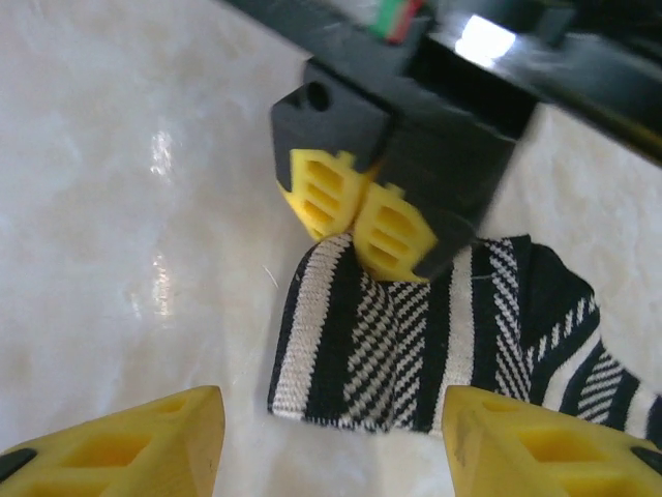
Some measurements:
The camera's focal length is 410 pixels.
Tell me the distance from the viewpoint to the sock at column 370, row 352.
Answer:
12.7 cm
The sock at column 370, row 352 sits on which side of the fingers, left or right?
Answer:
right
